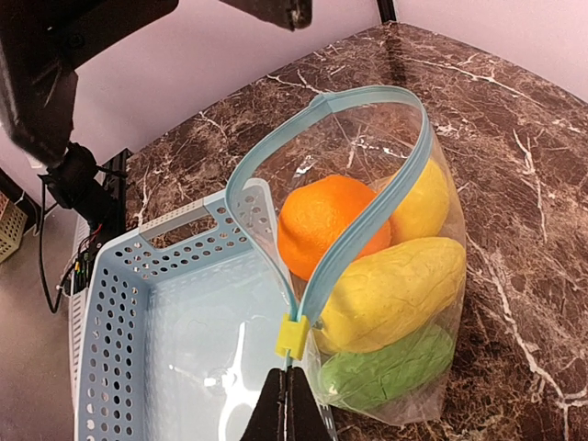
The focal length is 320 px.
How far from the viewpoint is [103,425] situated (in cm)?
21.0

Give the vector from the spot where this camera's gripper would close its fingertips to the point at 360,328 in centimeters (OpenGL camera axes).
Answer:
(3.3, 0.4, -4.0)

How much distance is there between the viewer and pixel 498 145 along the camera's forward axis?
0.316 m

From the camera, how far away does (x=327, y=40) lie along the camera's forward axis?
0.668 m

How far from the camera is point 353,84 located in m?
0.490

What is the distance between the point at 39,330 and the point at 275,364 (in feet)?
1.391

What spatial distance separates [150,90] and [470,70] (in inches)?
24.36

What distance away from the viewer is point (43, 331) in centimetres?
38.7

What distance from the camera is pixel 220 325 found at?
0.298 metres

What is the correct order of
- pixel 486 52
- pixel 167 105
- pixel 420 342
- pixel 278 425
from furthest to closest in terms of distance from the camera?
pixel 167 105
pixel 486 52
pixel 420 342
pixel 278 425

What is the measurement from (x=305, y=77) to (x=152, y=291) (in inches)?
18.06

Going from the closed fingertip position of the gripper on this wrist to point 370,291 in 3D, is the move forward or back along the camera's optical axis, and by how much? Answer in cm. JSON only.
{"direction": "forward", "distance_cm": 4.2}

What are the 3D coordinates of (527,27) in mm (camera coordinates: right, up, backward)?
(405, 324, -346)

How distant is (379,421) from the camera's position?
202mm

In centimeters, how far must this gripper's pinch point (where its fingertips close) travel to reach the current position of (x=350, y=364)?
5.9

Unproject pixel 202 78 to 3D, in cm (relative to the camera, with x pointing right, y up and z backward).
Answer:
(-17.9, 30.8, -61.7)

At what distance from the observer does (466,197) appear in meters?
0.293

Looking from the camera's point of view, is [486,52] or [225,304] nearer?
[225,304]

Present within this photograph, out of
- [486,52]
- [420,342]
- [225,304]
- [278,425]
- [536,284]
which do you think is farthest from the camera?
[486,52]

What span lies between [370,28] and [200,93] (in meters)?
0.423

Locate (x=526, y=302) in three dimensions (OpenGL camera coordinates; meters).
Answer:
(0.208, -0.070, -0.210)

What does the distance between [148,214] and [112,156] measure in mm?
295

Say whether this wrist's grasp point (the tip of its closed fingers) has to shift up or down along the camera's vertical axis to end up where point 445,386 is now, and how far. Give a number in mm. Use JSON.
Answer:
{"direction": "down", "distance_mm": 75}

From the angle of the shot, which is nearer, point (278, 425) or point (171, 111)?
point (278, 425)

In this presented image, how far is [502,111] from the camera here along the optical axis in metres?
0.344

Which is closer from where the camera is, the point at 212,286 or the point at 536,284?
the point at 536,284

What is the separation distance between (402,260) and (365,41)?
0.610 m
